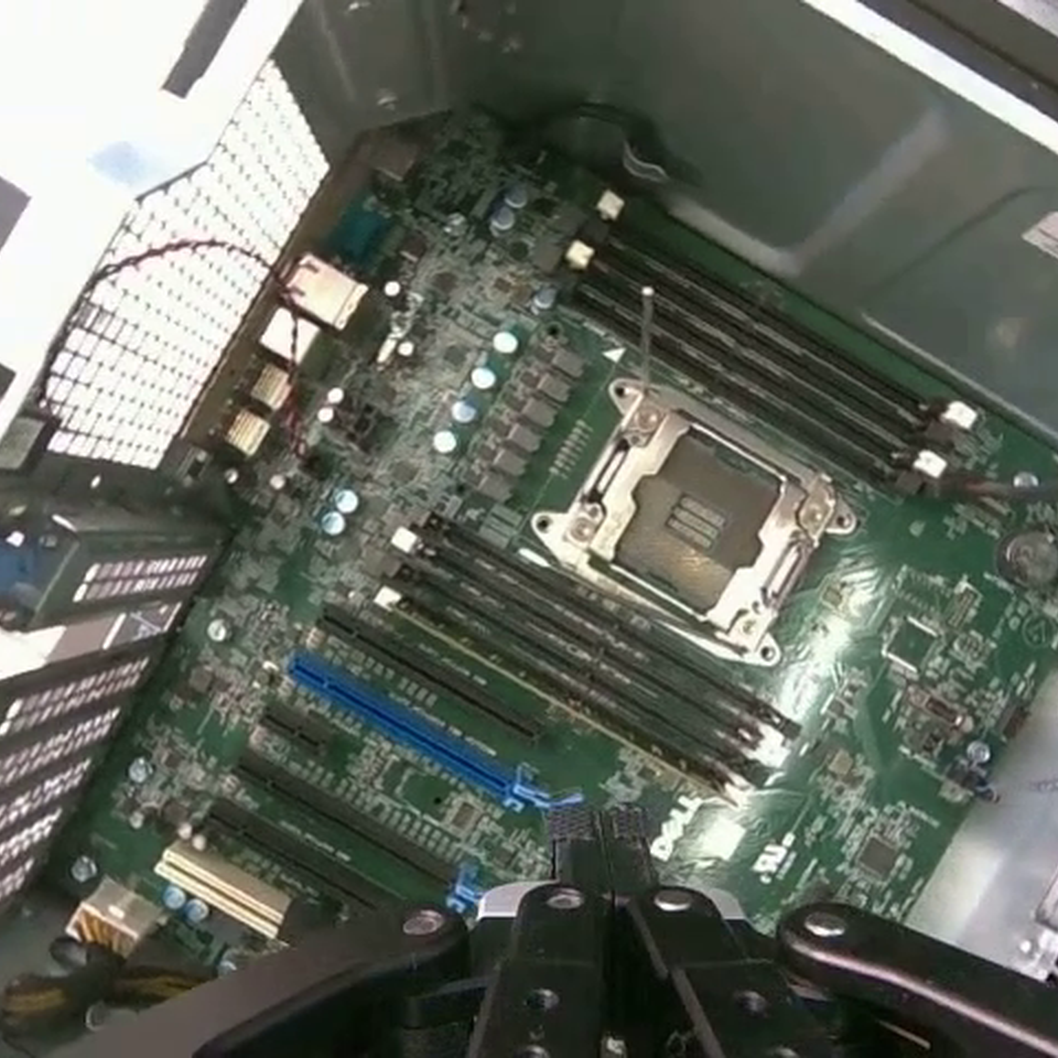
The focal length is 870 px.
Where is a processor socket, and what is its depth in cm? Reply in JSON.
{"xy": [693, 523], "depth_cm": 31.6}
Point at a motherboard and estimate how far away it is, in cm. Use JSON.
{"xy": [605, 530], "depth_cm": 31.2}
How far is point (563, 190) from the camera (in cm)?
31.6
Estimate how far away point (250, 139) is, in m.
0.222
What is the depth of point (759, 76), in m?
0.221
